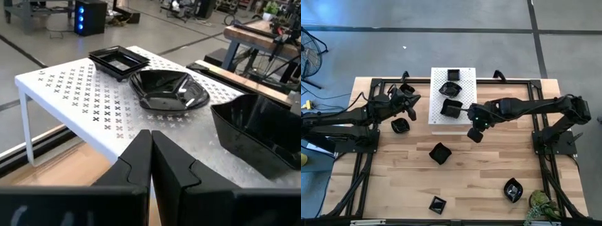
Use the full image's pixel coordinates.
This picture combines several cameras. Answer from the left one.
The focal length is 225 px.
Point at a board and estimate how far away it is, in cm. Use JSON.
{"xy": [249, 84], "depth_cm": 73.9}
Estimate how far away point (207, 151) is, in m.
0.213
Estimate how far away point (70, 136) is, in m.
0.426
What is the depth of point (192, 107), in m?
0.237
